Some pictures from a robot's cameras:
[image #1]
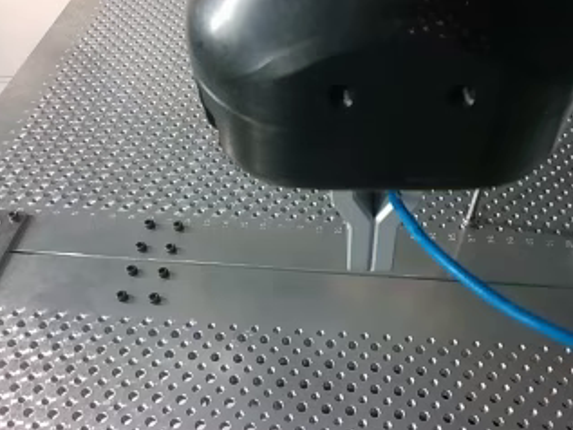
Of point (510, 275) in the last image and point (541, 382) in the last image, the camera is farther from point (510, 275) in the last image.
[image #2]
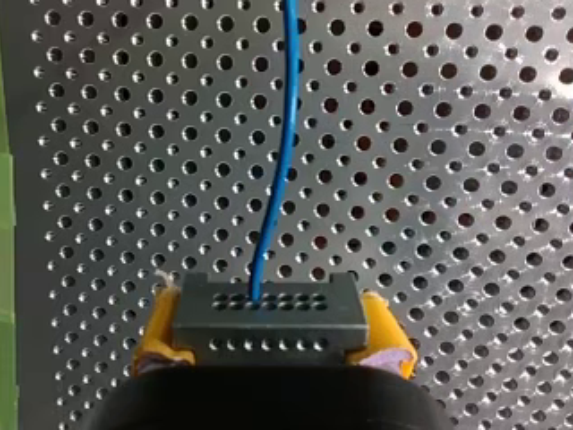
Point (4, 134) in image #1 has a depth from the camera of seventy centimetres.
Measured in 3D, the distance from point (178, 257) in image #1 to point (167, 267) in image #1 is two centimetres.
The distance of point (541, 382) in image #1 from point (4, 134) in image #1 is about sixty-five centimetres.
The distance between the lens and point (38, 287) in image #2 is thirty-five centimetres.
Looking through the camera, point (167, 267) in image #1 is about fifty-five centimetres away.
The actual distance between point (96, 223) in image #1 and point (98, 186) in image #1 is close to five centimetres.
